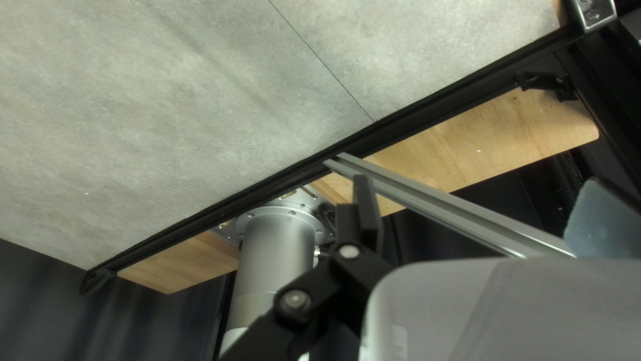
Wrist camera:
(1) What's the z-distance of the spot at (298, 159) from the camera? Use millimetres.
Solution: 386 mm
(2) The spot at (438, 76) to the spot at (312, 149), how far? Use millimetres.
Solution: 140 mm
(3) Say whether the spot at (506, 97) is located less than 200 mm from the camera that shot this.
Solution: No
(4) At what distance from the camera does the spot at (295, 164) appear? Use millimetres.
Solution: 390 mm
(5) Using depth, how far is the spot at (295, 164) from the spot at (519, 269)? Use millimetres.
Solution: 321 mm
(6) If I drew a straight line from the spot at (298, 159) to the spot at (506, 97), how long would it be? Use millimetres.
Solution: 205 mm
(7) Which one is farther, camera-wise: the spot at (438, 76) or the spot at (573, 142)?
Solution: The spot at (573, 142)
(8) Camera distance of the spot at (519, 269)? Use millimetres.
Solution: 80 mm
